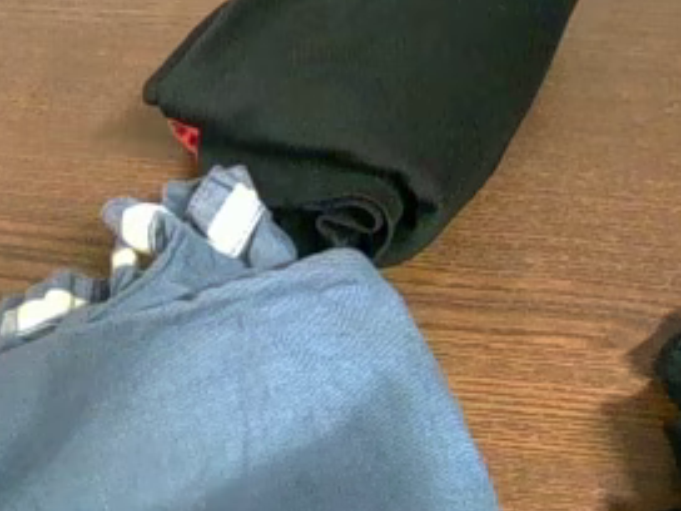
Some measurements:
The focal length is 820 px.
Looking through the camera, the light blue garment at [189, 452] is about 18 cm away.
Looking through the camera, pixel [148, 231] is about 23 cm away.
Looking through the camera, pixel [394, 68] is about 28 cm away.
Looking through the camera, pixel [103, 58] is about 37 cm away.
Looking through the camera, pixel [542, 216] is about 31 cm away.
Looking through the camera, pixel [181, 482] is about 18 cm away.
